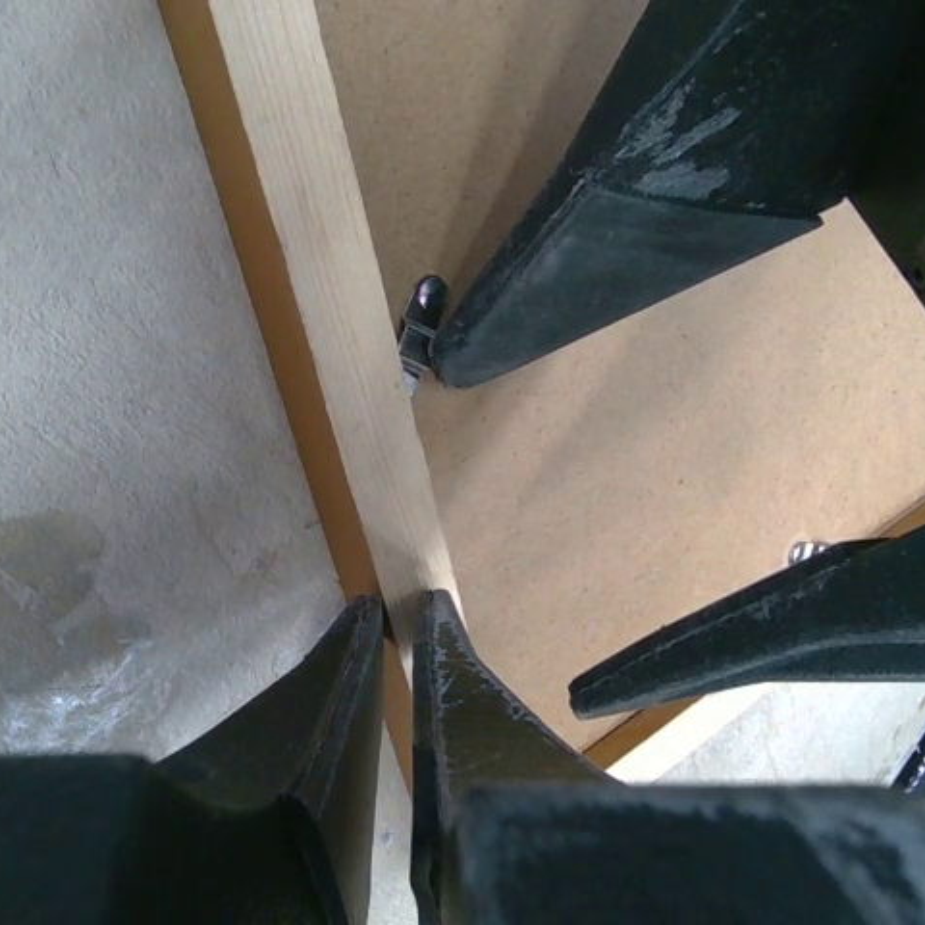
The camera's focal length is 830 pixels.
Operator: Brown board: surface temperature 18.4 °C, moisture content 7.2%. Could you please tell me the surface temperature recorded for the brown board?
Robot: The recorded surface temperature of the brown board is 18.4 °C.
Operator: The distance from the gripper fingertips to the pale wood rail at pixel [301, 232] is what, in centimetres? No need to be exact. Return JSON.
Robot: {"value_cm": 7}
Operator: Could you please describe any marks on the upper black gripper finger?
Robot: It has pale grey scuff marks on its dark surface.
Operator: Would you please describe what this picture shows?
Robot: Black gripper fingers are working around what looks like the back of a wooden frame, with a brown board and small shiny metal tabs, on a pale, worn surface.
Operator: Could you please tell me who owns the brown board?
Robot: The photo doesn't show who owns the board, so I can't tell.
